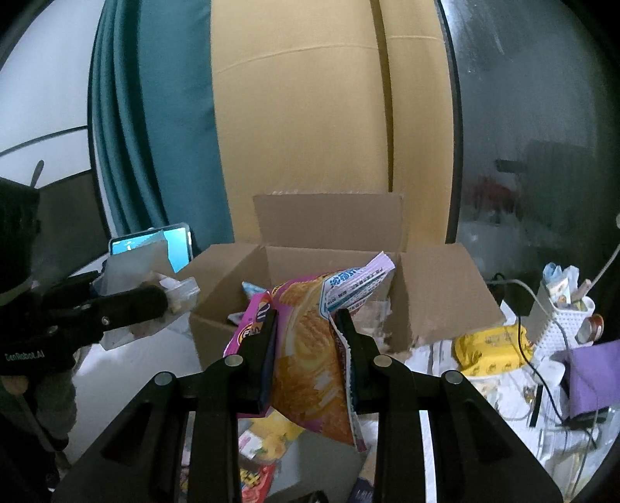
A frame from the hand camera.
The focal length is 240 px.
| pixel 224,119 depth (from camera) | 0.373 m |
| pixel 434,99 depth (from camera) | 0.238 m |
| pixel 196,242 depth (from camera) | 0.570 m |
